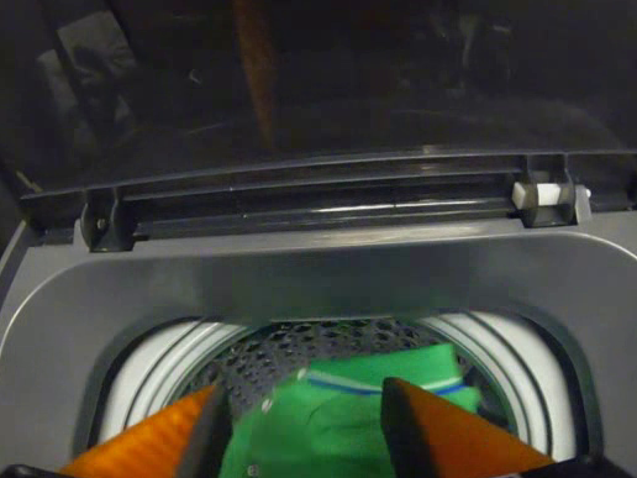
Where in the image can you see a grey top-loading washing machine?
[45,353]

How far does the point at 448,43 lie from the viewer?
16.6 cm

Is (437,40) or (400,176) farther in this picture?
(400,176)

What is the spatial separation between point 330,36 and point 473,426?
0.633 feet

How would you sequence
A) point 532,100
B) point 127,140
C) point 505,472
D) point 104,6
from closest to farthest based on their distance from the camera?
point 505,472
point 104,6
point 532,100
point 127,140

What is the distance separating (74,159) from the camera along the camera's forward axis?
22.3cm

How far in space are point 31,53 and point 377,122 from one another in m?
0.211

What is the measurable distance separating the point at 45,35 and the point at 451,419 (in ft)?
0.912

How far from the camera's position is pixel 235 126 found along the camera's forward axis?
21.0 cm

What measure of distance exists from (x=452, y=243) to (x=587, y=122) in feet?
0.413

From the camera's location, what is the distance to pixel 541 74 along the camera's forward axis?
170 millimetres

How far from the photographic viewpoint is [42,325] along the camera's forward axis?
18.2 cm

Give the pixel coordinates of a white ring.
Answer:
(149,366)

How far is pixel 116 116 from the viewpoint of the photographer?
201 millimetres

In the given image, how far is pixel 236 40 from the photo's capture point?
0.169m

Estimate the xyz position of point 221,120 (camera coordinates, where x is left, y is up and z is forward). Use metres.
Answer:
(0.053, 0.075, 0.207)

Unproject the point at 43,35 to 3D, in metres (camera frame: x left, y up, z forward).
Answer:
(0.153, 0.130, 0.153)

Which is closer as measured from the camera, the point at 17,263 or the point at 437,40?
the point at 437,40

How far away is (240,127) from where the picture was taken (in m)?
0.211
